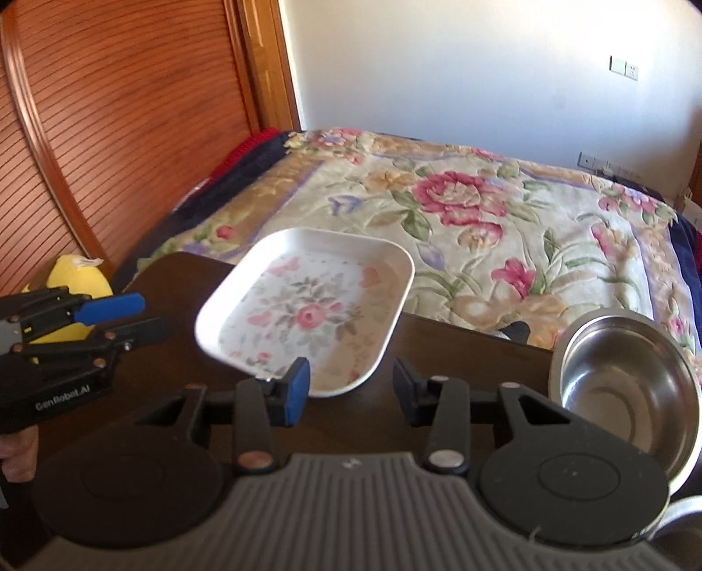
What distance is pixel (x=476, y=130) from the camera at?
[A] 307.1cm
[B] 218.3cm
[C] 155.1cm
[C]
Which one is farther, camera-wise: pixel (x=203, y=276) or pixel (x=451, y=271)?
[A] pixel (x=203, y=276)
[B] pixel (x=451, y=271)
[B]
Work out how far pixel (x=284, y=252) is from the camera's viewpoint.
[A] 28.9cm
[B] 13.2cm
[A]
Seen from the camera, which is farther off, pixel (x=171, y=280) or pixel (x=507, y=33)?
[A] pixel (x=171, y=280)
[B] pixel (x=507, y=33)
[B]
